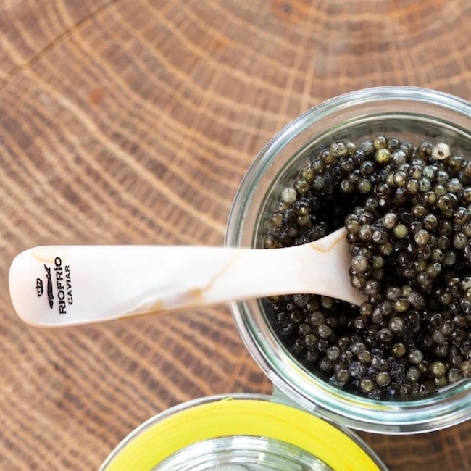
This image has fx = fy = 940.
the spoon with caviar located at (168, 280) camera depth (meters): 0.219
